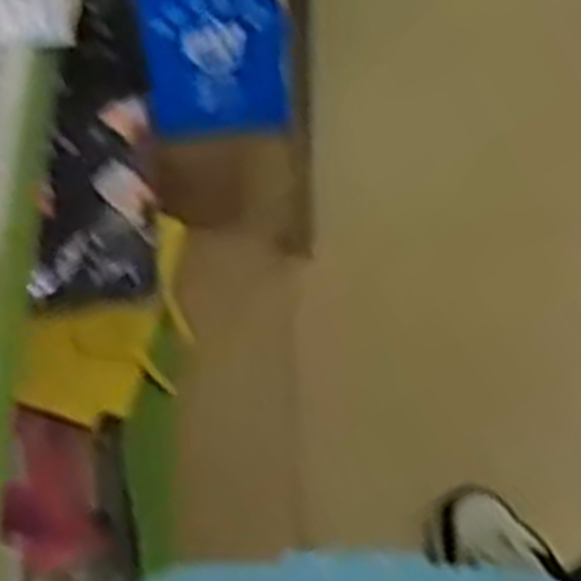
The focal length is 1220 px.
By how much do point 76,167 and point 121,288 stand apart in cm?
11.9

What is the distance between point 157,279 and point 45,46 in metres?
0.29

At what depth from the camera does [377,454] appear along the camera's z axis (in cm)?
187.7

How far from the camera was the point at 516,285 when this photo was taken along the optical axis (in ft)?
6.10

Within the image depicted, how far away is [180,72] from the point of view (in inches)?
44.66

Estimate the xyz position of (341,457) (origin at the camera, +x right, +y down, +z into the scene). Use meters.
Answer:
(0.074, 0.249, 1.885)

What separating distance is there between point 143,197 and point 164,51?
0.451 feet

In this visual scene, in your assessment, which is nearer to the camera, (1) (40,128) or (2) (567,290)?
(1) (40,128)

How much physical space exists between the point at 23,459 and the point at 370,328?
0.96 m

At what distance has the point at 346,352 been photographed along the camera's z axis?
191.7cm

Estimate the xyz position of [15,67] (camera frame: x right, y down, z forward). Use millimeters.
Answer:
(-211, -171, 916)

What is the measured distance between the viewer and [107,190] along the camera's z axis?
43.80 inches

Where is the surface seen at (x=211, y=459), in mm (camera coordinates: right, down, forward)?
(-75, 158, 1174)

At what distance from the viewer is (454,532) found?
1.14m

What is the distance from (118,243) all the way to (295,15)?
26.3 centimetres

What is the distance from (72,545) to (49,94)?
0.38 m

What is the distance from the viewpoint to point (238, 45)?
1.11 m

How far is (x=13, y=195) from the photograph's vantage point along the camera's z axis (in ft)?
2.83

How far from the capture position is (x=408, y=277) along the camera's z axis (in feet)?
6.67
